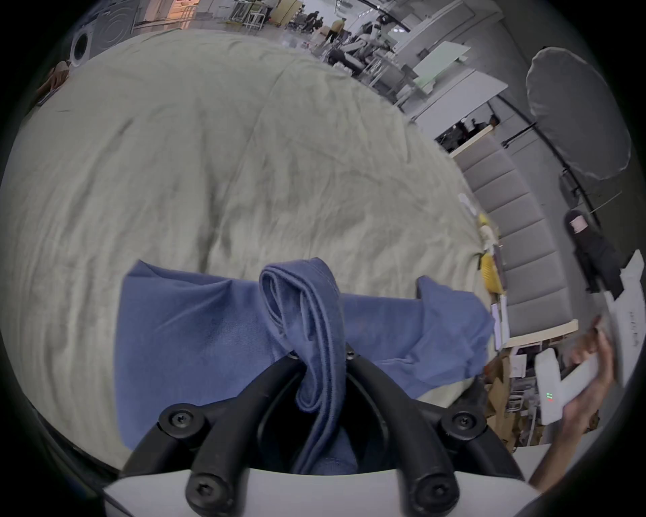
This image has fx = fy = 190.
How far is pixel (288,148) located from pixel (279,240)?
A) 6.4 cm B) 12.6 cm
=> B
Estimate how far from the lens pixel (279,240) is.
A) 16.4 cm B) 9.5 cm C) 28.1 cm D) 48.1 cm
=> A
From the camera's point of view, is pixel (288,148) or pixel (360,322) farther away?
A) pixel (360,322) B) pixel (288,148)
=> B
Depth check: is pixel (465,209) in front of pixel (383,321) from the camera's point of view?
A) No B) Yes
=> A
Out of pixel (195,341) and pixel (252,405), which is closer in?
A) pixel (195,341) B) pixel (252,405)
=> B
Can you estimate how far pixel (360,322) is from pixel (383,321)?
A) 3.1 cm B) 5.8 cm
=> A
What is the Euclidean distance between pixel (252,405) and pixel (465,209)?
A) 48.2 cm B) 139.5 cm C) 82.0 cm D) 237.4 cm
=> C
